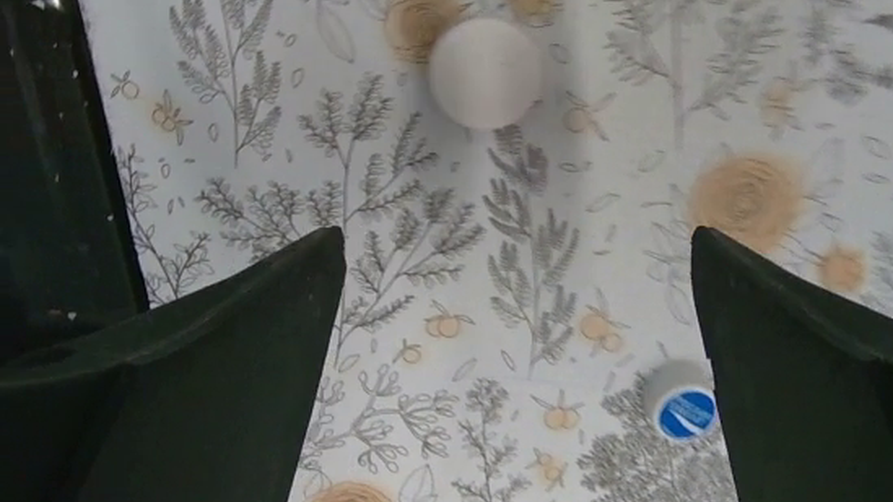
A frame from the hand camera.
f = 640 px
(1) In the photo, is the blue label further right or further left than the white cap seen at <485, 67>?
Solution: Right
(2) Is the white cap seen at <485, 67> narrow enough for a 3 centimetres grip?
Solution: Nope
